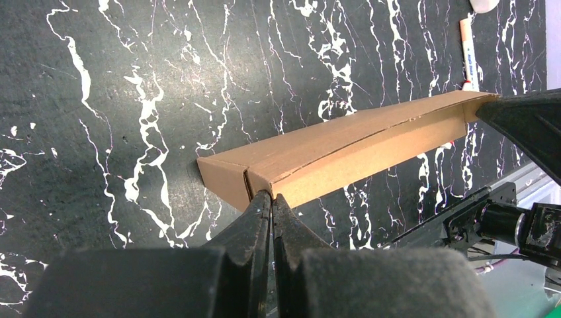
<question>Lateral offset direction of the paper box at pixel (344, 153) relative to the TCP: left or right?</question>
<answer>right</answer>
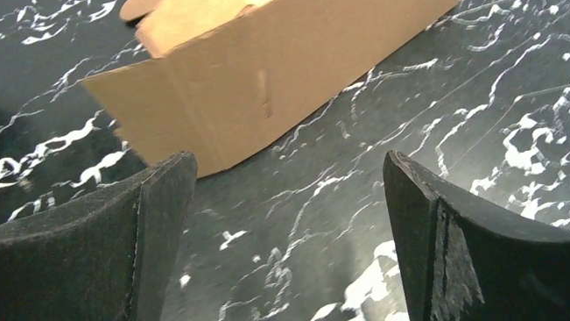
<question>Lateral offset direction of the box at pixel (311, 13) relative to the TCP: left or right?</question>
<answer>right</answer>
